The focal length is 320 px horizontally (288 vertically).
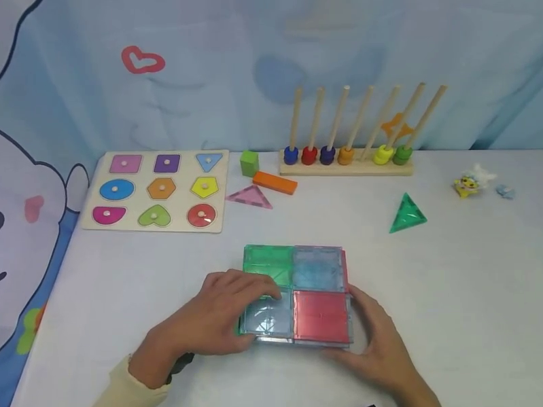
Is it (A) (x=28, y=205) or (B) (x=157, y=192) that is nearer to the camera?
(A) (x=28, y=205)

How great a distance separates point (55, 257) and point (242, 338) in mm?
406

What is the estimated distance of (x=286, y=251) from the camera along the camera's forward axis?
1.742ft

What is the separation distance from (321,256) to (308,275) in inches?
1.57

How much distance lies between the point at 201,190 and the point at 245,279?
0.973 feet

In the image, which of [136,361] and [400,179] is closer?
[136,361]

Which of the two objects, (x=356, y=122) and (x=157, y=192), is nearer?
(x=356, y=122)

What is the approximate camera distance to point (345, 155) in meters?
0.68

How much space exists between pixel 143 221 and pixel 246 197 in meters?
0.22

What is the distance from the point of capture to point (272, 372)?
494 millimetres

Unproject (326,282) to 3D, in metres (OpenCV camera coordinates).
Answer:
(0.082, 0.132, 0.501)

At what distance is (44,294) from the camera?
0.55 meters

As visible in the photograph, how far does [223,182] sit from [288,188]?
0.14 metres

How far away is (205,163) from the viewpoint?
71.4cm

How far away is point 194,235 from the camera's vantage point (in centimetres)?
63.3

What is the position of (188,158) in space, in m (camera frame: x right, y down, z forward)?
(-0.187, -0.113, 0.721)

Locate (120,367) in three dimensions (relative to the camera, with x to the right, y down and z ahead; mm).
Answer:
(-185, 223, 375)

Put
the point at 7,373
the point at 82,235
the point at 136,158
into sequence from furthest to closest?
the point at 136,158, the point at 82,235, the point at 7,373

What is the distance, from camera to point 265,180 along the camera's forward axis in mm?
685

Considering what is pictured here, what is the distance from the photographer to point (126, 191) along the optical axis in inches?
26.77

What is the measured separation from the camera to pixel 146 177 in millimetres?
698

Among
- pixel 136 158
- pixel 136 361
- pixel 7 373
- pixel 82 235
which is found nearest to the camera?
pixel 136 361

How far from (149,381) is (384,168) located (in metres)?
0.58
